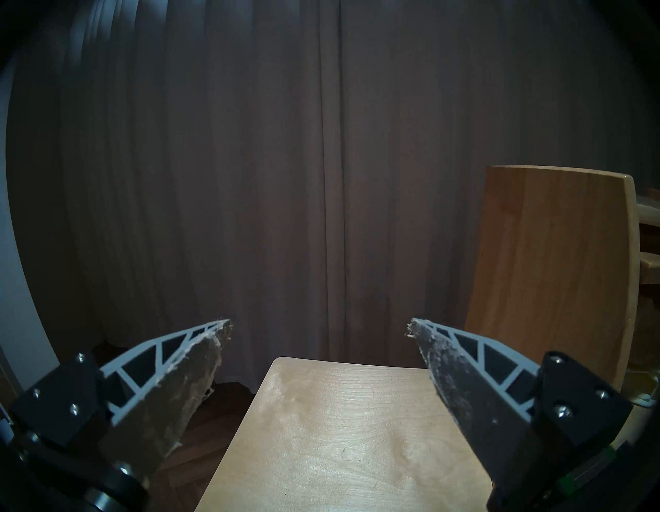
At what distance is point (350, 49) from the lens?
0.836 meters

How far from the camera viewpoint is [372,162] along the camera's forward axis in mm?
933

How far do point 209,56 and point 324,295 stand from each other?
3.818 feet

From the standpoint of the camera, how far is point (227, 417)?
4.193ft

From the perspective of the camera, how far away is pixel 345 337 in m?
1.167

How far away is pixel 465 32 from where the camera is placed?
2.437 feet

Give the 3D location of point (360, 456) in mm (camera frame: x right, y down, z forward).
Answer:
(50, 292, 328)

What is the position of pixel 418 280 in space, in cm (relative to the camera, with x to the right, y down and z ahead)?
(38.2, 10.8, 102.3)

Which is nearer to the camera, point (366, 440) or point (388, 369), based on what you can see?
point (366, 440)

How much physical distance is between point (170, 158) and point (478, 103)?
1327 millimetres

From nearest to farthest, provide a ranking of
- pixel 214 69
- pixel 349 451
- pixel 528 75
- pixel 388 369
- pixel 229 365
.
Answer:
pixel 349 451 → pixel 388 369 → pixel 528 75 → pixel 214 69 → pixel 229 365

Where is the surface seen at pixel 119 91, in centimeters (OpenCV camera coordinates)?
(-112.6, -88.5, 108.9)

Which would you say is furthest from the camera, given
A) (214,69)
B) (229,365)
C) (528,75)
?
(229,365)

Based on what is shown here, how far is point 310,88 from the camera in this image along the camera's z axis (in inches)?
34.82

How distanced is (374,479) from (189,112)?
4.494 feet

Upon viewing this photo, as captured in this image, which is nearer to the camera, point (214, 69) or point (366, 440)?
point (366, 440)

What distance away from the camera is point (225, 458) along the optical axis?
0.323 m

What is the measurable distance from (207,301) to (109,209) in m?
0.830

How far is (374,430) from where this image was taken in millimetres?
366

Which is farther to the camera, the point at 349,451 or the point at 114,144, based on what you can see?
the point at 114,144

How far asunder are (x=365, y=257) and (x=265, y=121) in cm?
68.4

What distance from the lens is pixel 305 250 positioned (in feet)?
3.530

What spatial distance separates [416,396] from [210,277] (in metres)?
1.113
